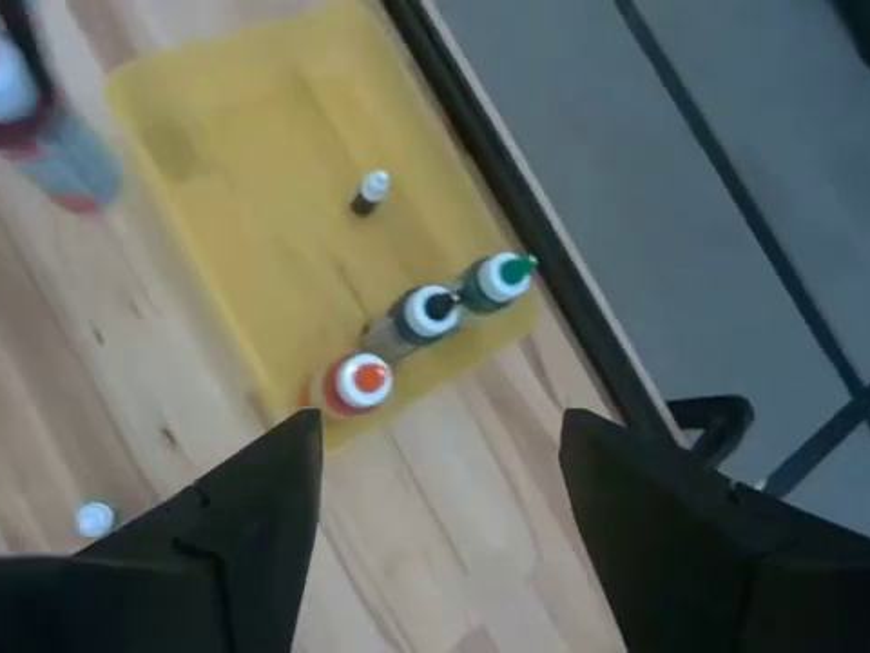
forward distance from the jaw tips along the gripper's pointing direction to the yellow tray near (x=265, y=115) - 14.2 inches
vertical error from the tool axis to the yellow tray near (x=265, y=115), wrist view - up 2.0 inches
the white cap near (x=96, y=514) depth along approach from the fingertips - 6.4 inches
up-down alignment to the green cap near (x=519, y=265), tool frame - down 1.2 inches
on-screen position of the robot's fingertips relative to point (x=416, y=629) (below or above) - above
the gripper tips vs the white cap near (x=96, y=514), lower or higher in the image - higher
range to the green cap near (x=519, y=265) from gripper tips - 9.8 inches
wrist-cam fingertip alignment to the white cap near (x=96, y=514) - left 6.5 inches / down 5.8 inches
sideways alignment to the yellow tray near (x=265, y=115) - left 3.9 inches
